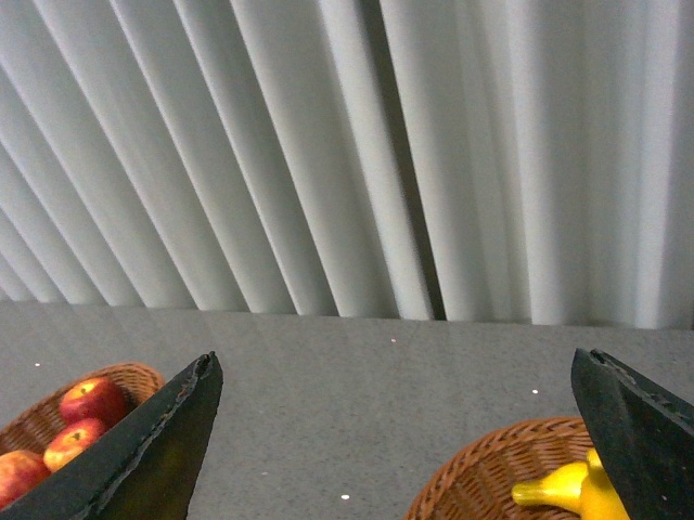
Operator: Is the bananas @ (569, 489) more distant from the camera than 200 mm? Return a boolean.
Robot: True
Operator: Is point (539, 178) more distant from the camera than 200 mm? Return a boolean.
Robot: True
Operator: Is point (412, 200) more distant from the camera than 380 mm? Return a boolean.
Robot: True
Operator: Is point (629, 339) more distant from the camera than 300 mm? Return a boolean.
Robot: True
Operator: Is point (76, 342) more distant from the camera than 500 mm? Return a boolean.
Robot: True
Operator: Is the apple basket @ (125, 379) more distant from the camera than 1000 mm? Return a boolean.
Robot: False
